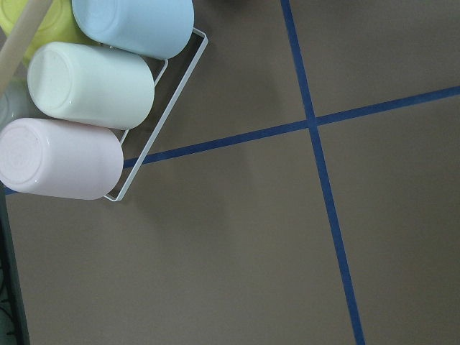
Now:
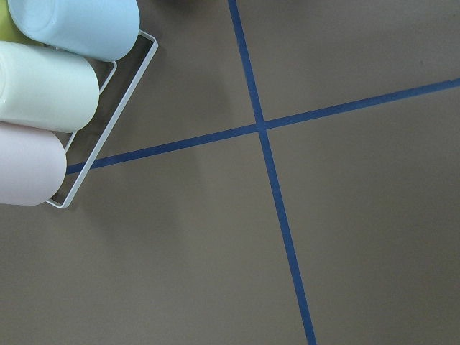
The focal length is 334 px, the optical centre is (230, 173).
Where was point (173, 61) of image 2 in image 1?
[223, 57]
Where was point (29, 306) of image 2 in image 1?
[85, 293]
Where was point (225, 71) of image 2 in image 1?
[275, 66]
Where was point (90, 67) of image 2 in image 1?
[146, 65]
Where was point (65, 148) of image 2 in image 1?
[121, 144]
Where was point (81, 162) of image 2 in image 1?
[134, 157]
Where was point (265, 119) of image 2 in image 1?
[316, 115]
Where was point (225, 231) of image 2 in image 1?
[273, 228]
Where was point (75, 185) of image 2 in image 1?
[128, 179]
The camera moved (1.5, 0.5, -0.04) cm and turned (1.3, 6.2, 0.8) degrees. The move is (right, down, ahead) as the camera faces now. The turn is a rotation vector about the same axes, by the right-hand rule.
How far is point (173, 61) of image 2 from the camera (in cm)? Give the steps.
In image 1: (223, 57)
Lens distortion: small
Without the rotation = (223, 57) rotated by (-1.3, -6.2, -0.8) degrees = (185, 65)
Shift in x = 185 - 173 = 12 px
Pixels from centre = 185 - 230 = -45 px
Depth = (focal length * move right - pixels from centre * move ahead) / shift = (334 * 1.5 - (-45) * (-0.04)) / 12 = (501 - 1.8) / 12 = 499.2 / 12 = 41.6 cm
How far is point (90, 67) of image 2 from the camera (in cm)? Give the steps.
In image 1: (146, 65)
Lens distortion: small
Without the rotation = (146, 65) rotated by (-1.3, -6.2, -0.8) degrees = (106, 71)
Shift in x = 106 - 90 = 16 px
Pixels from centre = 106 - 230 = -124 px
Depth = (focal length * move right - pixels from centre * move ahead) / shift = (334 * 1.5 - (-124) * (-0.04)) / 16 = (501 - 4.96) / 16 = 496.04 / 16 = 31.0 cm
